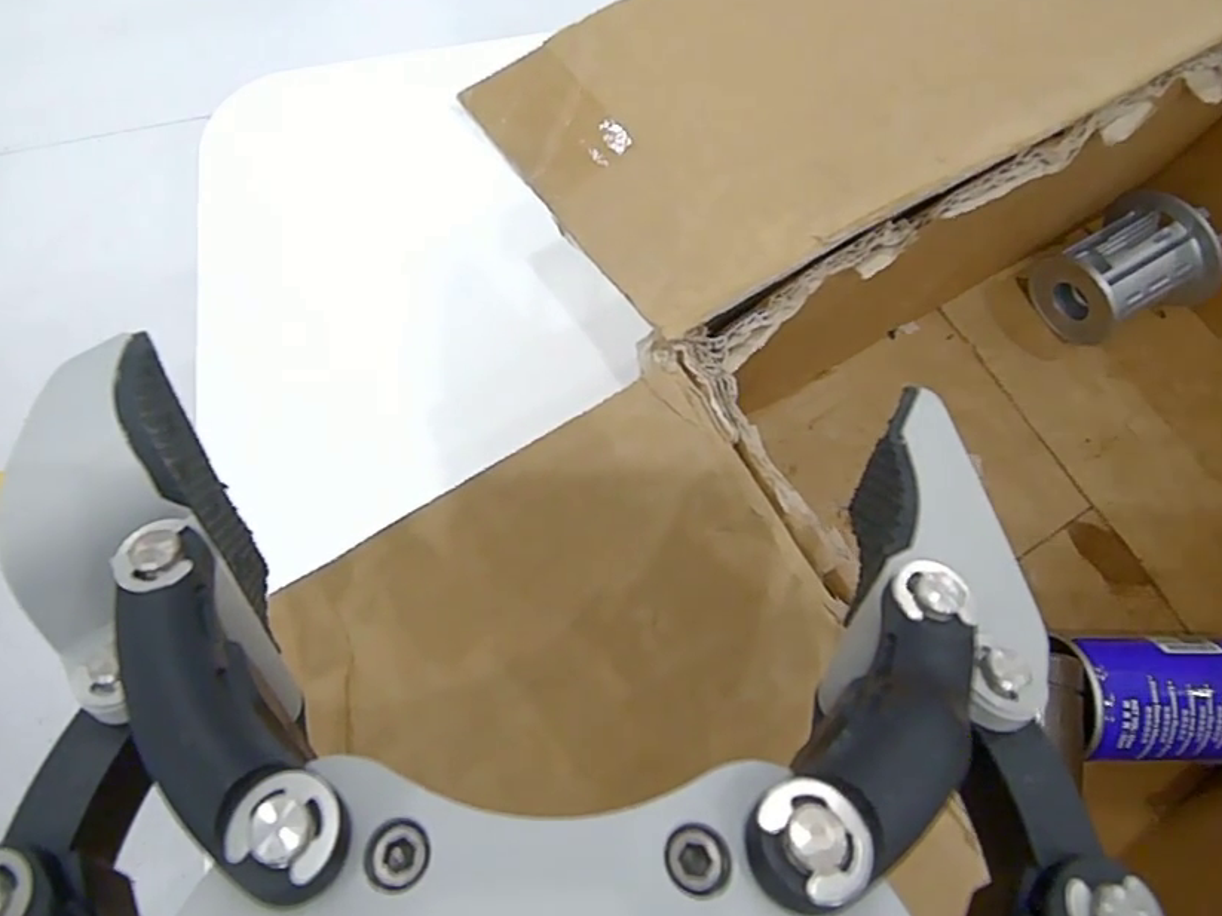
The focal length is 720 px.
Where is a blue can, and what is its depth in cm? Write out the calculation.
Pixel: (1193, 701)
Endpoints: (1199, 763), (1200, 642)
Apparent size = sqrt((1200 - 1199)**2 + (763 - 642)**2) = 121 px
True size ~ 4.2 cm
Distance from the camera = focal length * true size / apparent size = 720 * 4.2 / 121 = 25.0 cm
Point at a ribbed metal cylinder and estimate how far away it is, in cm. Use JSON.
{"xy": [1126, 275], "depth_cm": 28.9}
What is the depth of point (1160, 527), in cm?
29.4
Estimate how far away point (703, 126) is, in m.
0.189
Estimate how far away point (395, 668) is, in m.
0.147
